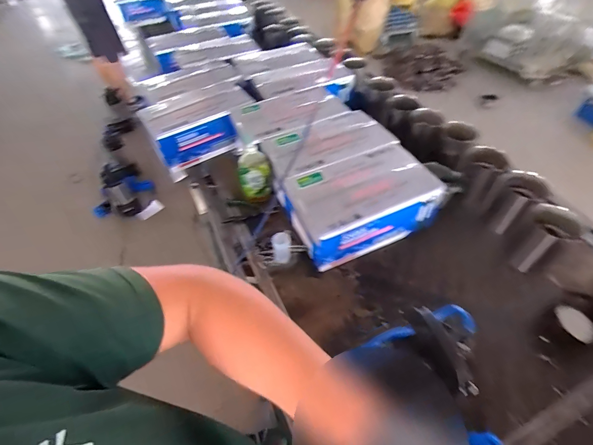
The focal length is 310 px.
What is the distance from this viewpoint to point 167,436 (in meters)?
0.268

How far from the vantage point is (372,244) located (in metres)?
0.934

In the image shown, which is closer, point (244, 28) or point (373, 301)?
point (373, 301)

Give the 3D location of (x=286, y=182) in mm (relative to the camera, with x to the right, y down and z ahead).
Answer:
(-30, -116, 916)

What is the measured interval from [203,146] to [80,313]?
1.077 meters

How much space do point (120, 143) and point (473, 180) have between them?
2278mm

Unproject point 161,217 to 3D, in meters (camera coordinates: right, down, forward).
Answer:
(-0.960, -0.038, 2.241)

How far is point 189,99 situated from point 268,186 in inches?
21.76

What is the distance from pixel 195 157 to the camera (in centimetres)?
126.3

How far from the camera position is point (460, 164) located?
1.091 m

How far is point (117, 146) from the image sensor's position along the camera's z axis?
2273 mm

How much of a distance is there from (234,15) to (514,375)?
2.239 metres

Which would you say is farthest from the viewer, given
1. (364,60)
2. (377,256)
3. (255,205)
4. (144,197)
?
(144,197)

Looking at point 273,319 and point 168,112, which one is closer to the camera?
point 273,319

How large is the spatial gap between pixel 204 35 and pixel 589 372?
212.2 cm

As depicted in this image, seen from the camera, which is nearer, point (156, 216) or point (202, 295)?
point (202, 295)

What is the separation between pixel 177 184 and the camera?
7.777 ft

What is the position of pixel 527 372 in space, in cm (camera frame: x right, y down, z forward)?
(53.1, 34.6, 72.4)

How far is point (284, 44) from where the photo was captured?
1.704 m

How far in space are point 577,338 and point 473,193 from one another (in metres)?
0.513

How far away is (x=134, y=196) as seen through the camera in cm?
214.9

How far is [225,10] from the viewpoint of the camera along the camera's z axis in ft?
6.737

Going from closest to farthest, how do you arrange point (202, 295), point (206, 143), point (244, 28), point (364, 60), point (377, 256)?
point (202, 295)
point (377, 256)
point (206, 143)
point (364, 60)
point (244, 28)
